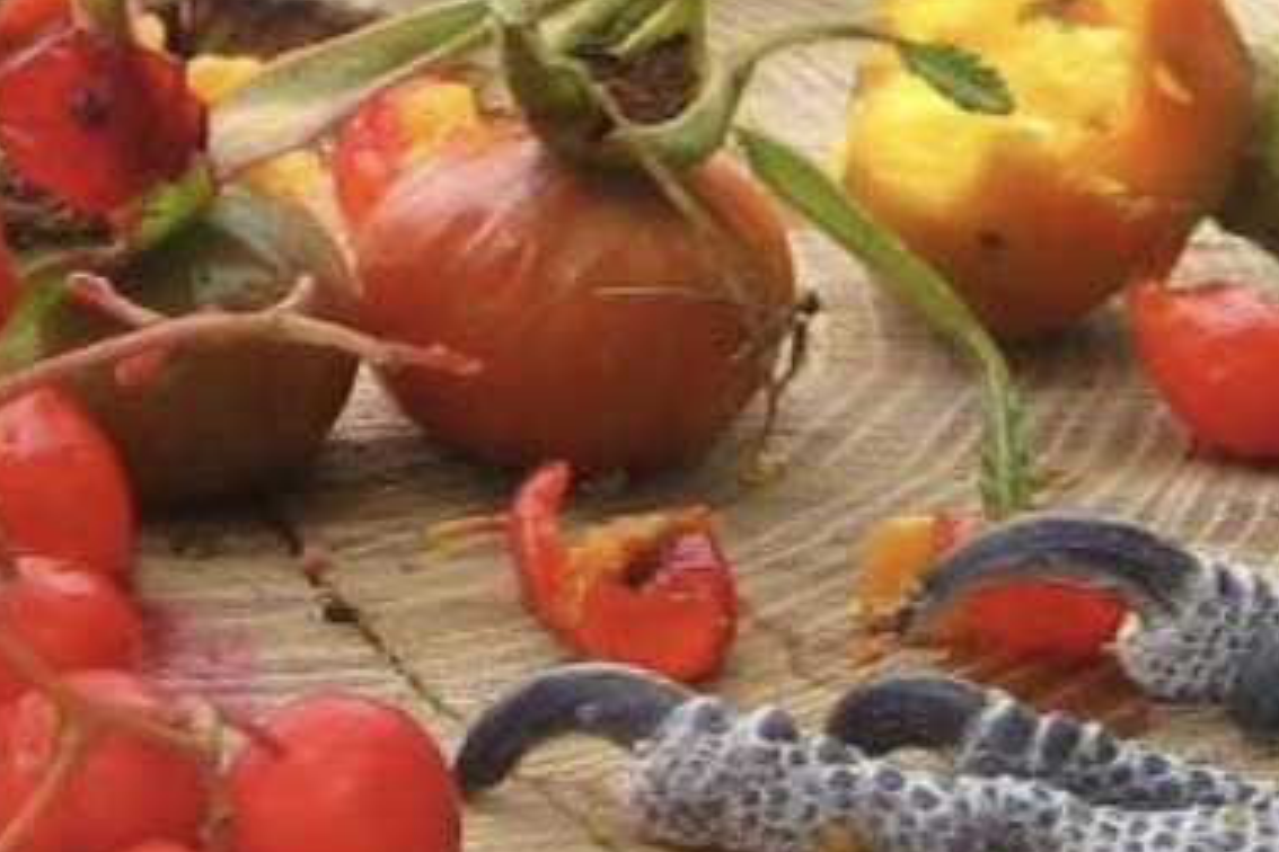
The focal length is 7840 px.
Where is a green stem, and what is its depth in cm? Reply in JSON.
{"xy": [918, 295], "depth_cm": 33.9}
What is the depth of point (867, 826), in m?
0.305
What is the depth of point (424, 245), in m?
0.331
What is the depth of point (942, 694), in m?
0.312
